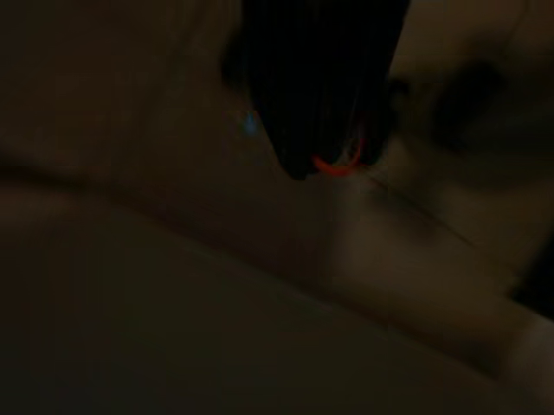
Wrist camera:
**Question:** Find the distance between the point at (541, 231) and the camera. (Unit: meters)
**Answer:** 0.849 m

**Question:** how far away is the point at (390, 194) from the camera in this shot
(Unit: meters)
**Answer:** 0.719 m

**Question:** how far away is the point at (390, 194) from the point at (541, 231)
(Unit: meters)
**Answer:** 0.453 m

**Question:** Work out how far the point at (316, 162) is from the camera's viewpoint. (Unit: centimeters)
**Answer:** 8.8 cm

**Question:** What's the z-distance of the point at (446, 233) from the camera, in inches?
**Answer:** 31.1 in

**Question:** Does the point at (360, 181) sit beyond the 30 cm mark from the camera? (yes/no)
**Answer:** yes

